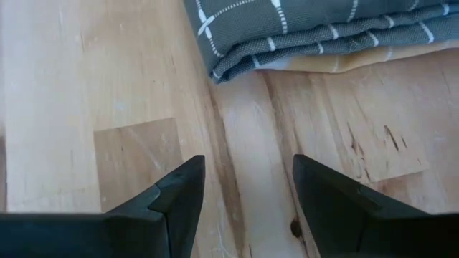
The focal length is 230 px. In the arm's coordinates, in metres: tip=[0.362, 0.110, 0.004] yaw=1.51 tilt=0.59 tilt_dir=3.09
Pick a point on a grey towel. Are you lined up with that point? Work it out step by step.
Grey towel: pixel (252, 32)
Where the gripper would land: (248, 171)
Gap right in the picture ≈ 0.000 m
Gap up in the picture ≈ 0.059 m
Picture right, in the arm's axes = (cos(yaw), sin(yaw)) = (cos(1.51), sin(1.51)) = (0.061, 0.998)
Picture up, in the arm's axes = (-sin(yaw), cos(yaw)) = (-0.998, 0.061)
Move = gap right × picture right + gap up × picture up = 0.000 × (0.061, 0.998) + 0.059 × (-0.998, 0.061) = (-0.059, 0.004) m
Goal = tip + move = (0.362, 0.110) + (-0.059, 0.004) = (0.303, 0.114) m
Length of the move = √((-0.059)² + 0.004²) = 0.059 m
Lined up (within 0.02 m)? 0.059 ≥ 0.02, so no
